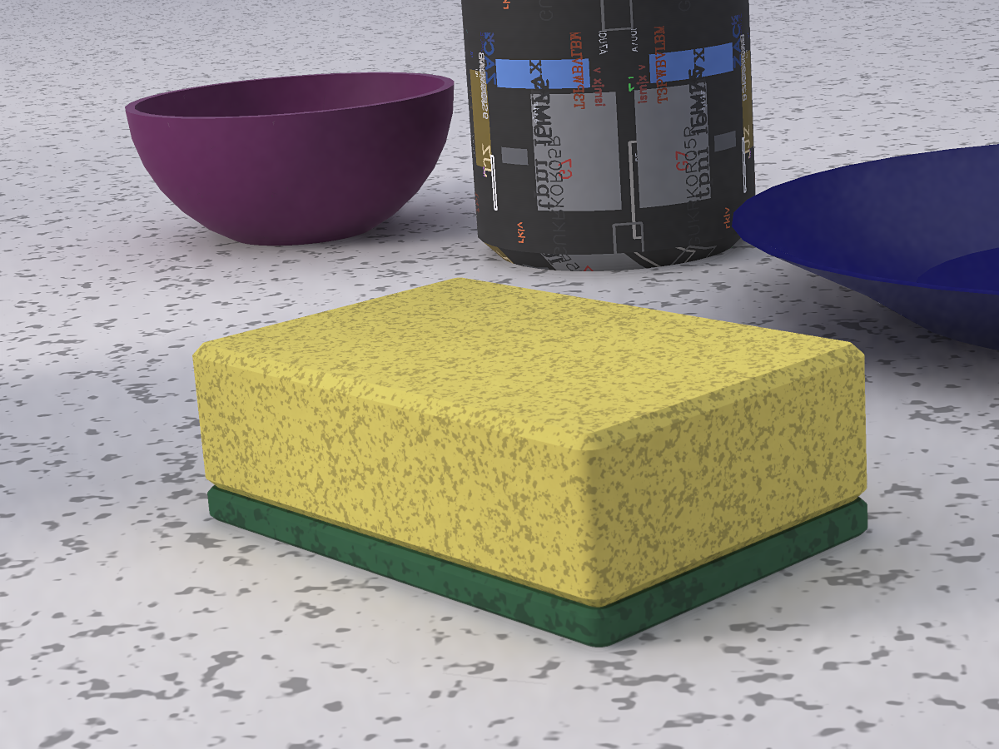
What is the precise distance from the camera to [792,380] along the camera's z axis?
0.322 metres

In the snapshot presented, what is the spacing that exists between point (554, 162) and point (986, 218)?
117 millimetres

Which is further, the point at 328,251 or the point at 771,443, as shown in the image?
the point at 328,251

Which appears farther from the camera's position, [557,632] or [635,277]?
[635,277]

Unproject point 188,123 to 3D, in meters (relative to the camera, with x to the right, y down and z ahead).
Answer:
(-0.090, -0.073, 0.592)

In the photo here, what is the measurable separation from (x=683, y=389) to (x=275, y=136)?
29.6 centimetres

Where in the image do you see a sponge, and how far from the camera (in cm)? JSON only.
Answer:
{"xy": [538, 449], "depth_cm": 30.1}

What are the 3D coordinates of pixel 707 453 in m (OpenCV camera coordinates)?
(0.032, 0.012, 0.311)

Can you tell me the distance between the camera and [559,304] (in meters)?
0.377

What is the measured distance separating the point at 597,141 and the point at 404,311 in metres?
0.177

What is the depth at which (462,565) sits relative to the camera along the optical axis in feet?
1.062

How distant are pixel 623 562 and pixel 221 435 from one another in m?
0.093

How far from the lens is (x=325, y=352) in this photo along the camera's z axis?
1.158ft

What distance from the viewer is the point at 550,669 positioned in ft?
0.973

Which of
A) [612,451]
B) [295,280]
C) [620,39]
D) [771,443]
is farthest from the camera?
[295,280]

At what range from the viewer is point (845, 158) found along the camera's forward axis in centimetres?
71.1

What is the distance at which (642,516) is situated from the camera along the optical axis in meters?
0.303

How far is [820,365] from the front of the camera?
0.328 m
